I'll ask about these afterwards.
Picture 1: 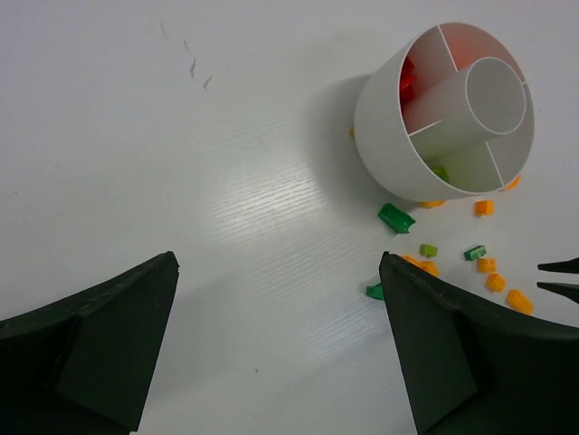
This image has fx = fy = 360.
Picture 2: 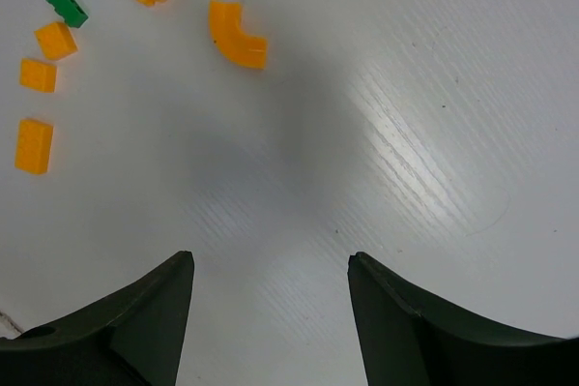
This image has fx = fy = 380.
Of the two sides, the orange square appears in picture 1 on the right.
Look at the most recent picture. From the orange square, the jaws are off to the right as seen in the photo.
